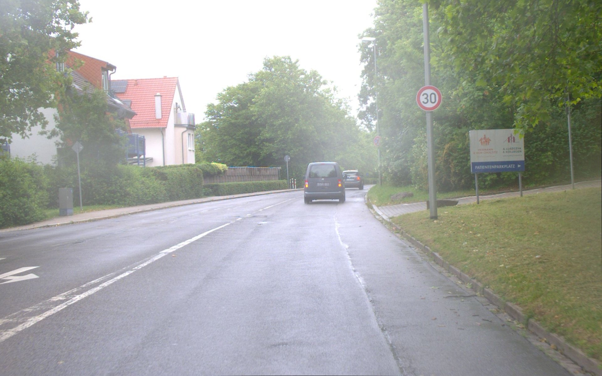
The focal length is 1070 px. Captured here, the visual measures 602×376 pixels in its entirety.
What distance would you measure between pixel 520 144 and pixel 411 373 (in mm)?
22984

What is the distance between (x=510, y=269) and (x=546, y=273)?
3.00 ft

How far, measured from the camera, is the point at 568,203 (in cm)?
2473

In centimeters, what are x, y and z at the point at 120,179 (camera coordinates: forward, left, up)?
(5262, 875, 23)

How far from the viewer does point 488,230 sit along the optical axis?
67.2 feet

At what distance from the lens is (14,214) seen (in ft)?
130

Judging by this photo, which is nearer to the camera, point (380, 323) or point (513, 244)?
point (380, 323)

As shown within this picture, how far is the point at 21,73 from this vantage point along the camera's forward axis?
29.5m

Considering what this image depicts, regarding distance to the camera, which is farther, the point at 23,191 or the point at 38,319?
the point at 23,191

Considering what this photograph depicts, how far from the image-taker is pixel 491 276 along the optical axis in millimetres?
13575

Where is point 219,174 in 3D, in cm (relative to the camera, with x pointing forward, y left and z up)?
(7540, 558, 69)

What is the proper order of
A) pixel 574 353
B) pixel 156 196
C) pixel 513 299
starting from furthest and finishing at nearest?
pixel 156 196
pixel 513 299
pixel 574 353

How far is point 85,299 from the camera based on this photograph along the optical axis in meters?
12.8

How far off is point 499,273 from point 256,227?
47.6 ft

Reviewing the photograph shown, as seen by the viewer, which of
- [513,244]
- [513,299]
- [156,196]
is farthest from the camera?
[156,196]

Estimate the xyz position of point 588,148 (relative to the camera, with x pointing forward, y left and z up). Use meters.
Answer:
(38.54, -10.38, 1.25)

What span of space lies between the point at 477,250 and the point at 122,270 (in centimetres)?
550

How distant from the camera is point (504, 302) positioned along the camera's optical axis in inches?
472

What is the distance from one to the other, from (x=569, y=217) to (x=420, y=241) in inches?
117

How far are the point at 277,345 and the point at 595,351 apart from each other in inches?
106

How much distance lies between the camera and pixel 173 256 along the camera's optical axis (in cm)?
1917

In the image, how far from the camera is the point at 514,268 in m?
13.6

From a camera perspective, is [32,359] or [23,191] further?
[23,191]
